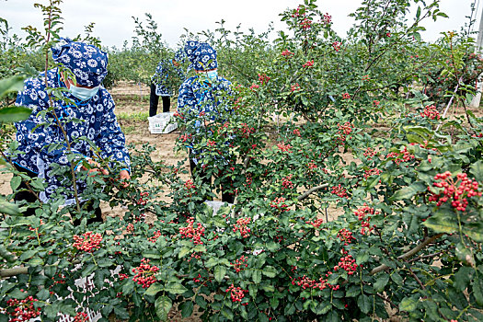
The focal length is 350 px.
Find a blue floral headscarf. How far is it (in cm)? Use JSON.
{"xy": [82, 61], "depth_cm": 170.1}
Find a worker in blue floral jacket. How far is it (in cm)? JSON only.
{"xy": [82, 123], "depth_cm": 183.1}
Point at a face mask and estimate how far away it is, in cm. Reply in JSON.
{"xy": [83, 92], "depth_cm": 179.5}
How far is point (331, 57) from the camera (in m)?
2.06
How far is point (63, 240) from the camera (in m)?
1.20
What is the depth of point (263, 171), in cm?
178.6
